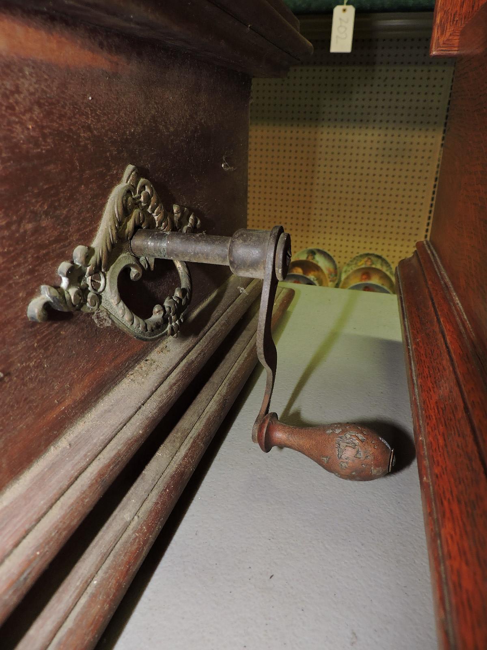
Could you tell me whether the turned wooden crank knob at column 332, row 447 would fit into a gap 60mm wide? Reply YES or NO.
YES
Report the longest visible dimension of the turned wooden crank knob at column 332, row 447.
87mm end to end.
